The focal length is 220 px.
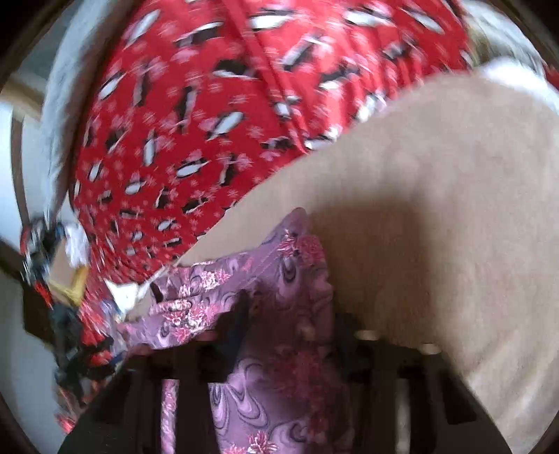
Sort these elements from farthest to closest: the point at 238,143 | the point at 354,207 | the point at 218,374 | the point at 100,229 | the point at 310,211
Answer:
1. the point at 100,229
2. the point at 238,143
3. the point at 310,211
4. the point at 354,207
5. the point at 218,374

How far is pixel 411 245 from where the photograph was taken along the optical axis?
0.334ft

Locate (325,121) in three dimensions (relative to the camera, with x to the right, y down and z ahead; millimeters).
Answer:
(50, -135, 222)

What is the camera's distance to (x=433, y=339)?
2.93 inches

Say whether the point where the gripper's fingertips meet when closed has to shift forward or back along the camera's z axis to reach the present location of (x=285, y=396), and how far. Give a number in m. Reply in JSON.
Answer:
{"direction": "back", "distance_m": 0.046}

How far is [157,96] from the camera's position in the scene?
0.173 metres

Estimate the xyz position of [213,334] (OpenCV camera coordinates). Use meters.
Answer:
(-0.031, 0.044, 0.086)

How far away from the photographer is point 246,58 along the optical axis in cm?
15.6

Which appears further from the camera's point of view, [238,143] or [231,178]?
[231,178]

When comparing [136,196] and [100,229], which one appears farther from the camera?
[100,229]

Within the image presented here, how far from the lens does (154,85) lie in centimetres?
16.1

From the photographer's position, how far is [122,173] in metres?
0.247

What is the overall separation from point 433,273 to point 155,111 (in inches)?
11.64

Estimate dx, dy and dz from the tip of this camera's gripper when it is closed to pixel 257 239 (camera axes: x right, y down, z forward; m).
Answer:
(-0.023, -0.034, 0.061)

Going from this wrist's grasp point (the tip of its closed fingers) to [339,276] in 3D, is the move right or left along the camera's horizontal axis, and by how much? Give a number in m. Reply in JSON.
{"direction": "right", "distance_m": 0.033}

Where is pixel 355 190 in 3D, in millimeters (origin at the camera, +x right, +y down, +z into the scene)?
(51, -33, 141)

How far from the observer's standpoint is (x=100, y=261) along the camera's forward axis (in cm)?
45.3

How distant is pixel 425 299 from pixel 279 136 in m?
0.227

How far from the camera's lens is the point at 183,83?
168 millimetres

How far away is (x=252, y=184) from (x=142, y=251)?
0.318m

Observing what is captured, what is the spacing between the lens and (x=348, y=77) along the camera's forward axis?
175mm

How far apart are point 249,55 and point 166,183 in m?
0.210

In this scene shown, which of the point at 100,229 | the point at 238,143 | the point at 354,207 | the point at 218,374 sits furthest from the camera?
the point at 100,229

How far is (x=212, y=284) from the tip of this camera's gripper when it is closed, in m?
0.100

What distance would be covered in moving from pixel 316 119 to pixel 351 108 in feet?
0.148

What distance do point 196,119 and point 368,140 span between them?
18.7 cm

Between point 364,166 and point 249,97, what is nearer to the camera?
point 364,166
